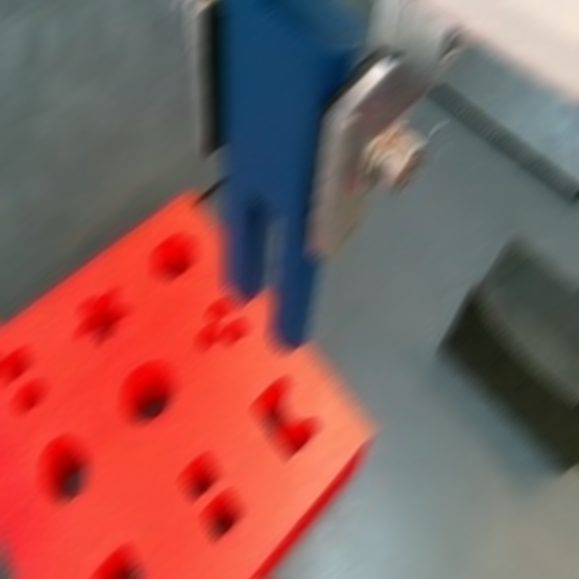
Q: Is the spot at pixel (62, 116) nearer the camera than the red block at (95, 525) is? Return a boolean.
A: False
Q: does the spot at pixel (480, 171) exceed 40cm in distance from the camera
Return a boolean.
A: True
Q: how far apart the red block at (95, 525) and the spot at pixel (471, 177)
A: I'd say 46.3cm.
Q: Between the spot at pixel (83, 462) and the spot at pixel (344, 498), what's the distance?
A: Roughly 19.9cm in a straight line.
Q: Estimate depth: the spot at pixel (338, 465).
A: Maybe 33.7cm.
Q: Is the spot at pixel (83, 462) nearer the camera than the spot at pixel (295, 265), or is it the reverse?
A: Pretty sure it's the spot at pixel (295, 265).
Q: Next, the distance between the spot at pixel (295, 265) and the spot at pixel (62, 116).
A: It comes to 33.7cm.
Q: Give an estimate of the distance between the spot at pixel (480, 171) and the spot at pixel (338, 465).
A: Roughly 34.3cm in a straight line.
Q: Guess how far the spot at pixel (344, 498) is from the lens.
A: It's roughly 37.7cm from the lens.
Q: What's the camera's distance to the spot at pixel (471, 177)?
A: Approximately 54.9cm.
